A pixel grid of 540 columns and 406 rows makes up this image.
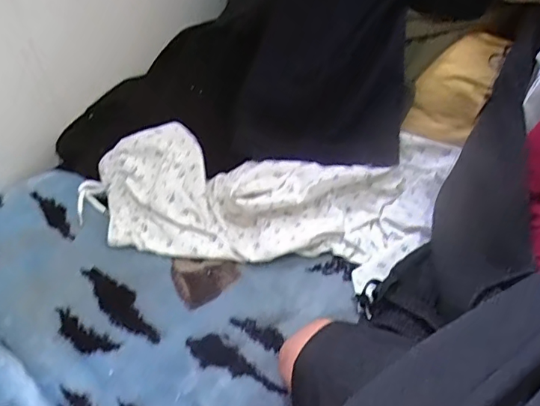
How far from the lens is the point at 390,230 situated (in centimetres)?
70.1

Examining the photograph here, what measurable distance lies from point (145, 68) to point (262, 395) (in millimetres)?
595

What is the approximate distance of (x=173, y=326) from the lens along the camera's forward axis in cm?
61.6

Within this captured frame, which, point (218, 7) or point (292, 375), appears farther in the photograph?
point (218, 7)

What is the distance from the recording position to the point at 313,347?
0.533m

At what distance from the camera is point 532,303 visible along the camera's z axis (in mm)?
417

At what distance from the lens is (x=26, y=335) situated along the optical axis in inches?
24.11

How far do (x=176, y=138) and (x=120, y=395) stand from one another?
1.137 ft

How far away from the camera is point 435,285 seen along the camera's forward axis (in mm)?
576

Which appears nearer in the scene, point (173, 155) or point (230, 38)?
point (173, 155)

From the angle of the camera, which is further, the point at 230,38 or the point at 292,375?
the point at 230,38

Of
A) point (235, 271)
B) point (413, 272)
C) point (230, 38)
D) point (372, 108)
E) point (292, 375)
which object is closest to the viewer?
point (292, 375)

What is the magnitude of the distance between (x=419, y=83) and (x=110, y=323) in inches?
19.96

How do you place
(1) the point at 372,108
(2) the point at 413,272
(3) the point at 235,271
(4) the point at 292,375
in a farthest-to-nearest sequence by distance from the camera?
1. (1) the point at 372,108
2. (3) the point at 235,271
3. (2) the point at 413,272
4. (4) the point at 292,375

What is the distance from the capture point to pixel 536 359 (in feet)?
1.238

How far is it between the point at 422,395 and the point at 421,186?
39.3cm

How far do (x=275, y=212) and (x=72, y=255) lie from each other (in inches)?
11.07

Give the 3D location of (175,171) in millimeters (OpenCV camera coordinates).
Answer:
(-133, -43, 716)

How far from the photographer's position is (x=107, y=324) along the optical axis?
0.617 metres

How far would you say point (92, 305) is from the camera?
629 millimetres

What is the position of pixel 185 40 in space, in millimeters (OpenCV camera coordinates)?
(-147, -282, 888)

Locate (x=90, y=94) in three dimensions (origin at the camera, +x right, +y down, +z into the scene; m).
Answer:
(-0.297, -0.178, 0.844)

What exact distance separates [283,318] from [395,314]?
141 mm
